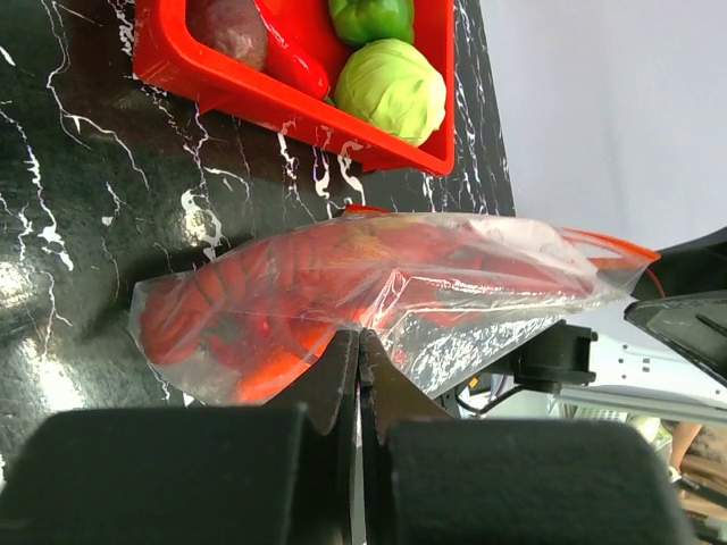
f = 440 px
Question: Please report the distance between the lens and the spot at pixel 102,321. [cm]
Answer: 26.4 cm

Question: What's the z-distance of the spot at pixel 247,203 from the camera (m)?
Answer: 0.344 m

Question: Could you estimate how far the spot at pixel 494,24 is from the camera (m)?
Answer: 0.703 m

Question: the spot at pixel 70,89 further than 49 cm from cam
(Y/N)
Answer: N

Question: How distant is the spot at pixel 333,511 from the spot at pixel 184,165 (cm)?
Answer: 29.2 cm

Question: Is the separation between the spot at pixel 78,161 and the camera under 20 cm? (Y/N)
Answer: N

